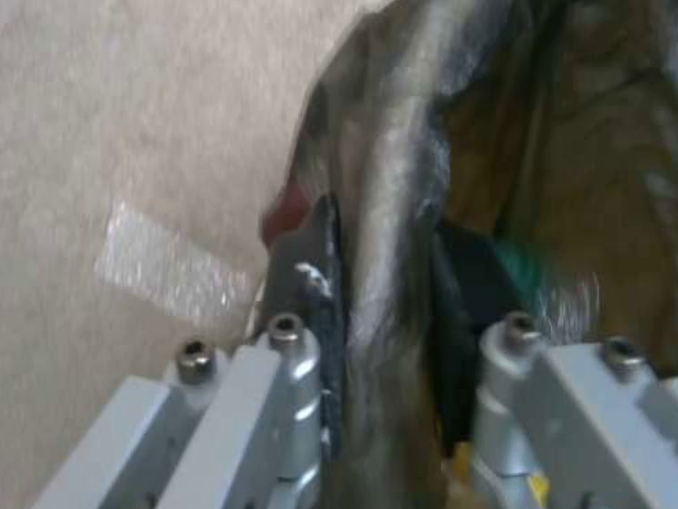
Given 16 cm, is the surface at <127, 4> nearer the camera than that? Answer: no
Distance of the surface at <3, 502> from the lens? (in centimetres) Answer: 30.2 cm
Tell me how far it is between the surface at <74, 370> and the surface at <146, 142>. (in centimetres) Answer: 15.3 cm
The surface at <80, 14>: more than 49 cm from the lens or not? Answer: no
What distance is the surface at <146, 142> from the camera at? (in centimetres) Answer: 37.9 cm
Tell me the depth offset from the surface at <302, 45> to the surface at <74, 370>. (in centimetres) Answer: -11.4 cm
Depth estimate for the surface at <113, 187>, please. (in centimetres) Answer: 36.5 cm
